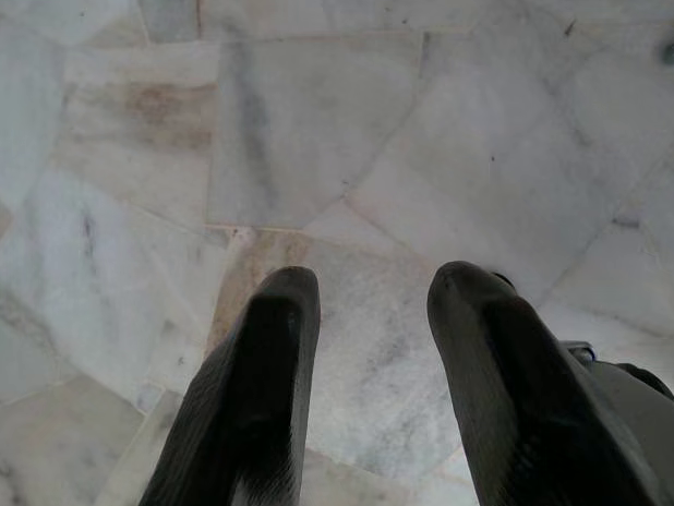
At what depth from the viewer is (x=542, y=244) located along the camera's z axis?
63.6 cm

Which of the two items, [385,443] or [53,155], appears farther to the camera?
[53,155]

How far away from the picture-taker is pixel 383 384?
682mm

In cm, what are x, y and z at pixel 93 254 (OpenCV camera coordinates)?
(-46.0, 0.3, 84.0)

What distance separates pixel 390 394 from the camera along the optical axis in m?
0.679

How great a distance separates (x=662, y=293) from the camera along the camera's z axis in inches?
23.59

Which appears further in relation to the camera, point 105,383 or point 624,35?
point 105,383

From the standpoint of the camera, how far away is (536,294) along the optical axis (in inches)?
25.02

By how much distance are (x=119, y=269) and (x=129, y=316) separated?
0.089 meters

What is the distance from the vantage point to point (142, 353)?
803 mm

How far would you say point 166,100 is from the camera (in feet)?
2.640

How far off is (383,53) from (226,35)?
284 millimetres

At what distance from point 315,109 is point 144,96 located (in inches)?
13.40

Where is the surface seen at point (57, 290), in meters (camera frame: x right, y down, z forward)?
(-0.543, 0.073, 0.864)

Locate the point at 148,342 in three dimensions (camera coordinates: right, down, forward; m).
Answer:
(-0.338, 0.162, 0.799)

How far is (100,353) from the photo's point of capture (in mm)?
831

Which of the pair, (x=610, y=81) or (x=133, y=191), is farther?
(x=133, y=191)

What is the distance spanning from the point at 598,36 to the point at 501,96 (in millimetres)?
155

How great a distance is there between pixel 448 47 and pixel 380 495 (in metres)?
0.695

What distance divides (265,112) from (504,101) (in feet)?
1.245

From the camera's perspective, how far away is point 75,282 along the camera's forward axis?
0.851m
